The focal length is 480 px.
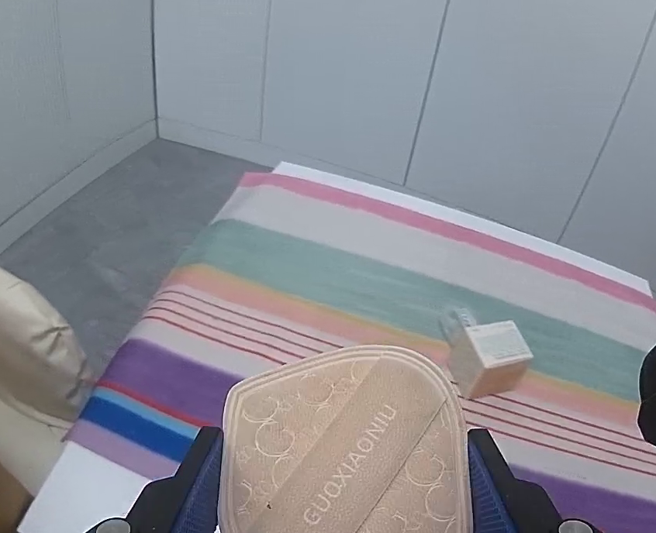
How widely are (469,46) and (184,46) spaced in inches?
34.12

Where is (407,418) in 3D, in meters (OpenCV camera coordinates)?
(0.019, 0.036, 0.109)

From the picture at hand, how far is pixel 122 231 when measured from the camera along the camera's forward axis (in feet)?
4.014

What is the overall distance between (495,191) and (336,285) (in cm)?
92.0

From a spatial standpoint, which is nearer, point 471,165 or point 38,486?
point 38,486

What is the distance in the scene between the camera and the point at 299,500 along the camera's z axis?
99mm

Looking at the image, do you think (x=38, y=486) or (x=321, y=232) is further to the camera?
(x=321, y=232)

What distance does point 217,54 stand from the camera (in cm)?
133.6

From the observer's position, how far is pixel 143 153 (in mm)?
1527

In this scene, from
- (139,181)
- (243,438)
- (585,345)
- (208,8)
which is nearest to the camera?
(243,438)

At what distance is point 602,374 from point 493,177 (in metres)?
0.883

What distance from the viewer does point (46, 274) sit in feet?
3.526

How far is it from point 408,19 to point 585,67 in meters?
0.444

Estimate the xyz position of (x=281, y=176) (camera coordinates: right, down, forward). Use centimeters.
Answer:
(-6.2, -12.1, 62.8)

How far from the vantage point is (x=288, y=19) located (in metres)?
1.187

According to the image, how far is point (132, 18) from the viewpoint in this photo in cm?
125.3

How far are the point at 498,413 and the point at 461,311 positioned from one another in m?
0.111

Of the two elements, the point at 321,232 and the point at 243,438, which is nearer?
the point at 243,438

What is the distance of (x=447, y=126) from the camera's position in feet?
3.936

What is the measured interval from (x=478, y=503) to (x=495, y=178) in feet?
4.084

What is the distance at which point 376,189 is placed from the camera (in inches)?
24.70

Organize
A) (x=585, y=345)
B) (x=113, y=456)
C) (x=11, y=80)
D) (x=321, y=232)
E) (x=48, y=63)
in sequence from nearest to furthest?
(x=113, y=456), (x=585, y=345), (x=321, y=232), (x=11, y=80), (x=48, y=63)

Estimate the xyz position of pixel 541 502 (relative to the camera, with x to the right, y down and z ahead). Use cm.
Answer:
(4.1, 4.4, 7.7)
